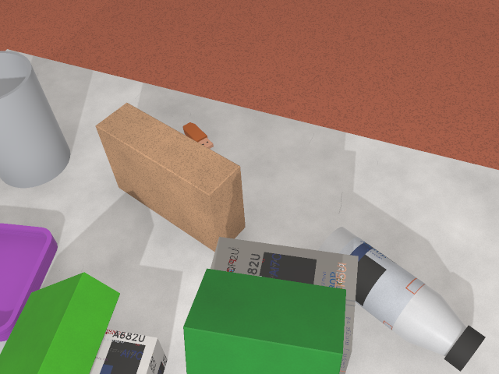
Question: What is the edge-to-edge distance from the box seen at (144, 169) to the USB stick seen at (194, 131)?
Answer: 2 in

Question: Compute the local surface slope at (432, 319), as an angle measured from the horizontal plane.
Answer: 27 deg

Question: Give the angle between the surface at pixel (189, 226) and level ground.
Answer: 90 deg

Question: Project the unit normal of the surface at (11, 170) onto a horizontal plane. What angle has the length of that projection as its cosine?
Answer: 0 deg

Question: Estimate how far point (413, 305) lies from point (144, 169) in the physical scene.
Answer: 9 in

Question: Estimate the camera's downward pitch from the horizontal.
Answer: 50 deg

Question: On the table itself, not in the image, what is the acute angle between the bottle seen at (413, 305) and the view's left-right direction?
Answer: 44 deg

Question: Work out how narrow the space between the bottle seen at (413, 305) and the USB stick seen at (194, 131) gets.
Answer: 7 in

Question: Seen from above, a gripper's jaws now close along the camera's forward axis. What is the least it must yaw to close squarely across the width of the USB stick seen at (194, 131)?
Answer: 53 deg

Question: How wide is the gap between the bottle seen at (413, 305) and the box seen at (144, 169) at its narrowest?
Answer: 3 in

